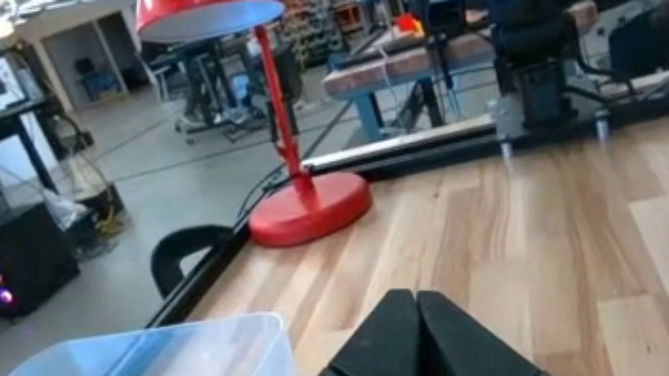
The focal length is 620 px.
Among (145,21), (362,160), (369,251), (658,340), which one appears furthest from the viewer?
(362,160)

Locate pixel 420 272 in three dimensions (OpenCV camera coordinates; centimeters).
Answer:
(7.6, 7.4, 53.3)

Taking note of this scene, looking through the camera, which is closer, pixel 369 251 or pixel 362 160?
pixel 369 251

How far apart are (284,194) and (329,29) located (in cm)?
469.6

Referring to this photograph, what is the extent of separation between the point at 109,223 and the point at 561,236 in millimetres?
4454

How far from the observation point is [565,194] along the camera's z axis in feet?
1.923

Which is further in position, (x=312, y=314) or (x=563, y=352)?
(x=312, y=314)

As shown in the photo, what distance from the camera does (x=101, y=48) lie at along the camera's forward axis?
18.838 feet

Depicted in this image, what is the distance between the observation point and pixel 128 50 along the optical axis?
228.31 inches

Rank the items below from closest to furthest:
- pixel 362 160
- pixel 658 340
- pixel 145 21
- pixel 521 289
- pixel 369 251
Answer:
pixel 658 340 → pixel 521 289 → pixel 145 21 → pixel 369 251 → pixel 362 160

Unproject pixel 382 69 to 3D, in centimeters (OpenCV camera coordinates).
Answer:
(14.8, -35.5, 187.4)

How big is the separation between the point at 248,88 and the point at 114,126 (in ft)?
4.240

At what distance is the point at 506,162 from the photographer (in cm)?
72.5

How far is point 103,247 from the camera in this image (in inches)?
165.46

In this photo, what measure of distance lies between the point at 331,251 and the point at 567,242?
240 mm

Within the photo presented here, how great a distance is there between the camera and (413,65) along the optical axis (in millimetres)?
1862

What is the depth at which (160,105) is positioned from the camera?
621.5cm

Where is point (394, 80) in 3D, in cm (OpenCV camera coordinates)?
(18.4, -32.3, 188.2)

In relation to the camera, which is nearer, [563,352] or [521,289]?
[563,352]

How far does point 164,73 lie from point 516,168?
5.668 metres

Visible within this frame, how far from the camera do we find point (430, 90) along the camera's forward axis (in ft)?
6.481

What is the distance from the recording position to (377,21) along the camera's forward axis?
253.3 cm

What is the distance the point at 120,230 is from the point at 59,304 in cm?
104.9
